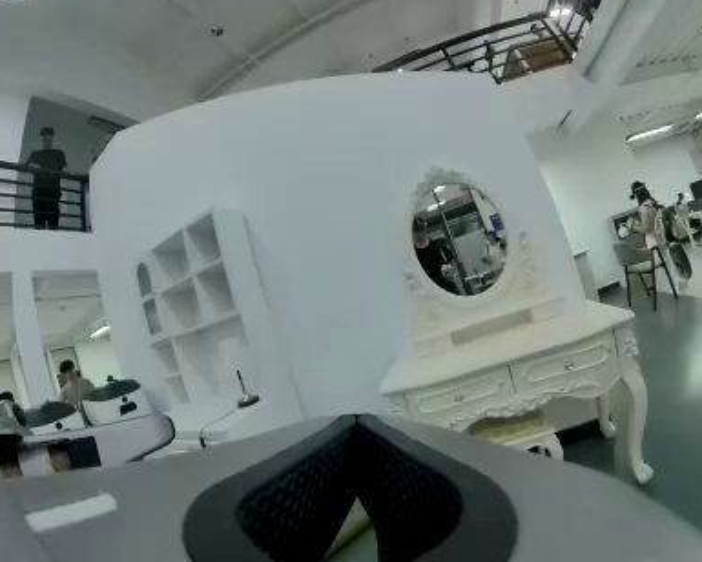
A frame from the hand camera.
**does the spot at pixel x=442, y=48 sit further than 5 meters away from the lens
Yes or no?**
no

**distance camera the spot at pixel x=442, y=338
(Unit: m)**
It's about 1.190 meters away.

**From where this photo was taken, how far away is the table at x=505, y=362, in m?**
Somewhere near 0.850 meters.

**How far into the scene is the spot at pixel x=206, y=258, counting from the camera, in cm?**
157.9 centimeters from the camera.

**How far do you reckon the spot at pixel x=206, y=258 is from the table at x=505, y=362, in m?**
The distance is about 1.640 meters.

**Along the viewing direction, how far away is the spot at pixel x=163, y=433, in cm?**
Maybe 16.3 centimeters.

